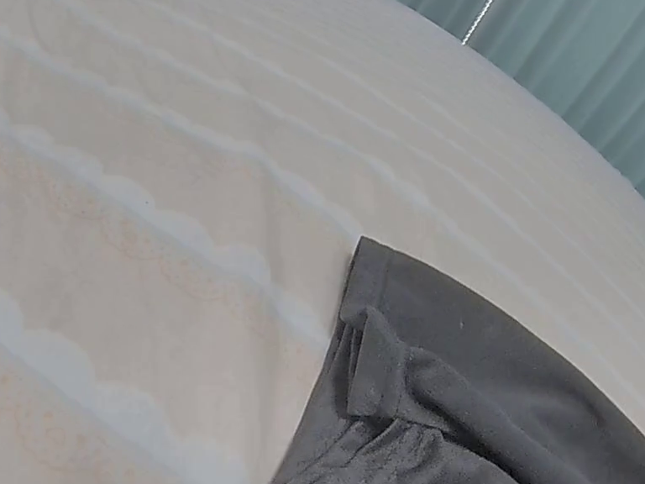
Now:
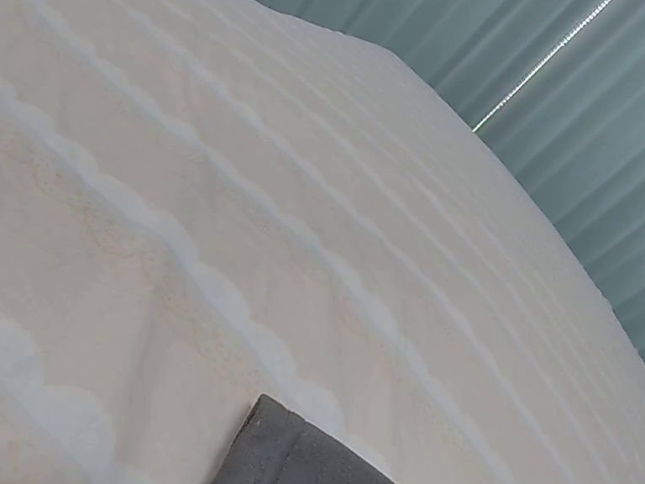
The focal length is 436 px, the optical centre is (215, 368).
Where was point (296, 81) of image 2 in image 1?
[297, 33]
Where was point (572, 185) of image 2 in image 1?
[569, 76]
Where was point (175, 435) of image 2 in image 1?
[302, 271]
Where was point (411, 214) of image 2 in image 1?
[421, 122]
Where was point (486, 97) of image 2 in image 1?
[468, 7]
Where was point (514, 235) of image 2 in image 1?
[519, 129]
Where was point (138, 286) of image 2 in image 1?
[248, 188]
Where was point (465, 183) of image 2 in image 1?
[464, 91]
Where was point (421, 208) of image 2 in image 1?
[428, 117]
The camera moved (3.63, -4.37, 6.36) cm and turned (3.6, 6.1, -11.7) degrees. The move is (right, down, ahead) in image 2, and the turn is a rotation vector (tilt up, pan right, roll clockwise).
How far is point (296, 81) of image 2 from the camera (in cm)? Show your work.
Match in image 1: (297, 33)
Lens distortion: too large to triangulate
Depth by eye ≈ 35.3 cm
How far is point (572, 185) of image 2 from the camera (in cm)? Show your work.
Match in image 1: (569, 76)
Lens distortion: too large to triangulate
Depth by eye ≈ 109.0 cm
